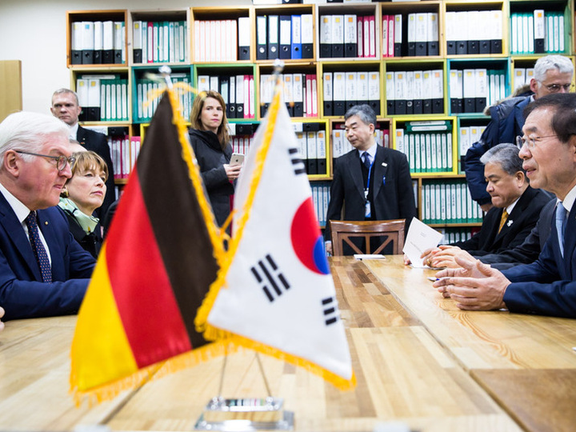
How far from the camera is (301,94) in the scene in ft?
14.3

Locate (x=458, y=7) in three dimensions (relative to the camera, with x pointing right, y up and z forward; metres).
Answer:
(1.36, 1.66, 4.35)

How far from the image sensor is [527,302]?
144cm

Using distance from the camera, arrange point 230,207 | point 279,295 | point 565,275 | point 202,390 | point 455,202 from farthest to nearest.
point 455,202
point 230,207
point 565,275
point 202,390
point 279,295

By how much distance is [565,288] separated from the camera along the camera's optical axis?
1.39 metres

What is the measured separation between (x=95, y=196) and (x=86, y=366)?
2.24 meters

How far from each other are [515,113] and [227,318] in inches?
124

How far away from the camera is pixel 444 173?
4.32 m

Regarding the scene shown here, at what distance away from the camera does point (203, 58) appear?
14.4 feet

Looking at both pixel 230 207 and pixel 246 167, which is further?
pixel 230 207

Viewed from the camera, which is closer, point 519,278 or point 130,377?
point 130,377

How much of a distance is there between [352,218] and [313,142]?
0.78m

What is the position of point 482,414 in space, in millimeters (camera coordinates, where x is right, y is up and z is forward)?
(277, -281, 781)

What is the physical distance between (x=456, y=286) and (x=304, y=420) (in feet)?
2.94

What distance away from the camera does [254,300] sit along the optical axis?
2.49 ft

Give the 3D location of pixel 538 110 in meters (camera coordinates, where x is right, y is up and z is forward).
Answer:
(0.81, 0.34, 1.77)

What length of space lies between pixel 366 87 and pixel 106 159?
6.91 feet

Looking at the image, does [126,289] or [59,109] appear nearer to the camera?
[126,289]

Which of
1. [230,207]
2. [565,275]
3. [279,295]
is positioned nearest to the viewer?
[279,295]

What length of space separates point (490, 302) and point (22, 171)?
1402 millimetres

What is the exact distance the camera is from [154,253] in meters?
0.79

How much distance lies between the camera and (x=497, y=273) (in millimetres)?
1546

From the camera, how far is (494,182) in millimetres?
2904
